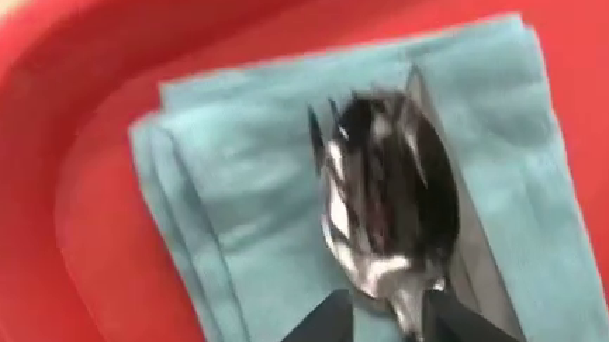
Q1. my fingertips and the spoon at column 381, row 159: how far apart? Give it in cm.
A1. Around 4.7 centimeters, I'd say.

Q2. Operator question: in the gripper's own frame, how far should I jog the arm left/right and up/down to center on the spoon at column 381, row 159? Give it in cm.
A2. The gripper should go 0.2 centimeters left and 3.1 centimeters up.

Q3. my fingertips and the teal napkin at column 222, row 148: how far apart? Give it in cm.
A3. Around 6.6 centimeters, I'd say.

